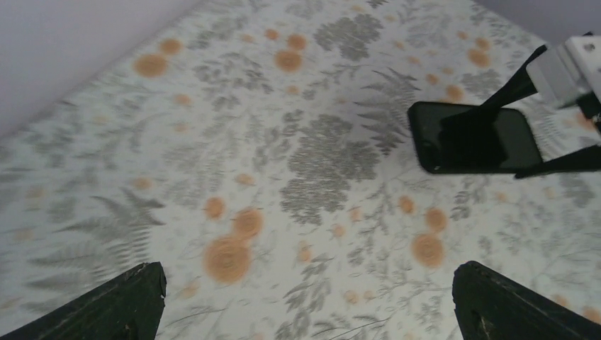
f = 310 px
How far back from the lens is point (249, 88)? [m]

0.400

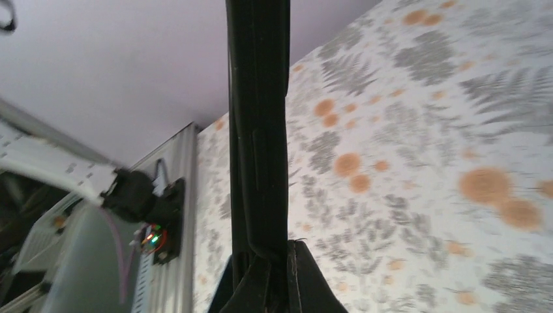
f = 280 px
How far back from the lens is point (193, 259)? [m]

0.509

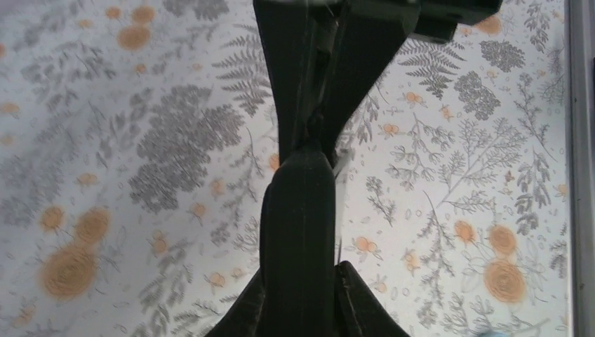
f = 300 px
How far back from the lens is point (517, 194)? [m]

0.327

